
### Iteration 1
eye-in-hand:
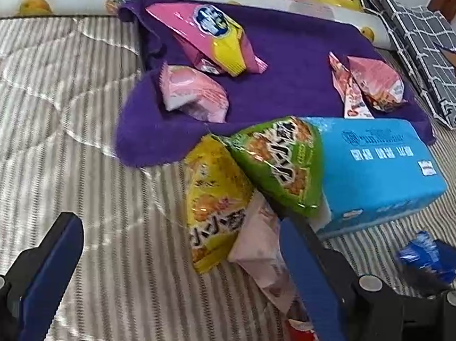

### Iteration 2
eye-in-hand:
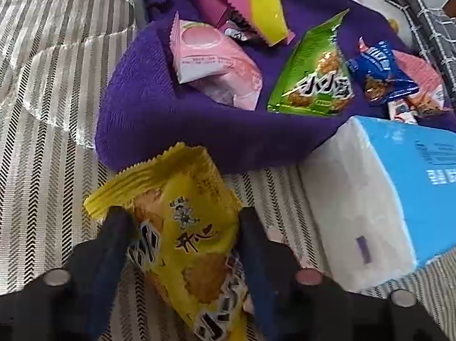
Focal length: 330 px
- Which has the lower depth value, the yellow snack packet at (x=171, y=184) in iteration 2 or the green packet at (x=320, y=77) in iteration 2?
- Out of the yellow snack packet at (x=171, y=184) in iteration 2 and the green packet at (x=320, y=77) in iteration 2, closest to the camera is the yellow snack packet.
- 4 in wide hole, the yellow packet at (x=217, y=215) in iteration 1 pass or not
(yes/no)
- yes
